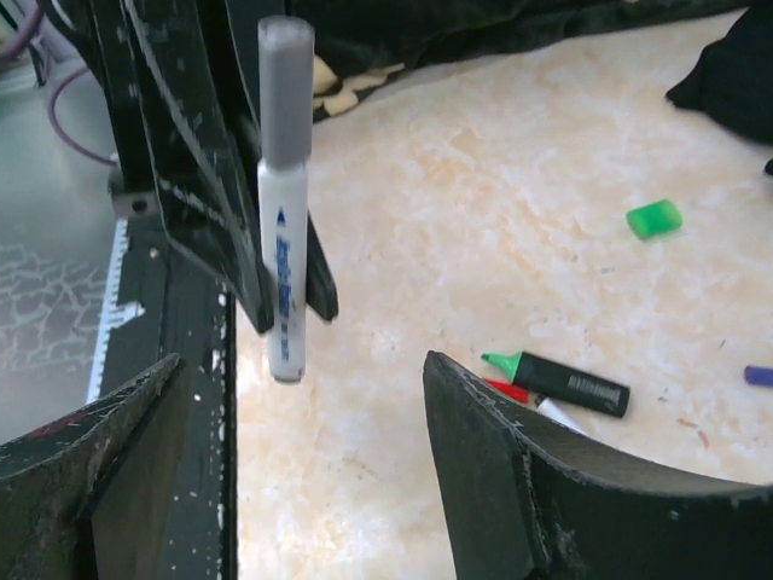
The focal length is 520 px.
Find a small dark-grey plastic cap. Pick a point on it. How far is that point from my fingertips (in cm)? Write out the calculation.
Where the fingertips would meet: at (307, 366), depth ≈ 14.9 cm
Small dark-grey plastic cap: at (284, 33), depth ≈ 10.7 cm
Ahead = object depth − fingertip depth = 10.7 − 14.9 = -4.2 cm
Right of the fingertips ≈ -0.4 cm
Down from the fingertips ≈ -7.4 cm
Straight-line distance = √(ahead² + right² + down²) = √((-4.2)² + (-0.4)² + (-7.4)²) = 8.5 cm
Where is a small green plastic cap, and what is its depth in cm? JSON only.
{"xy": [654, 220], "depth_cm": 41.2}
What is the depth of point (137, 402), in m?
0.104
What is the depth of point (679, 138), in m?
0.461
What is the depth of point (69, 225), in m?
0.585
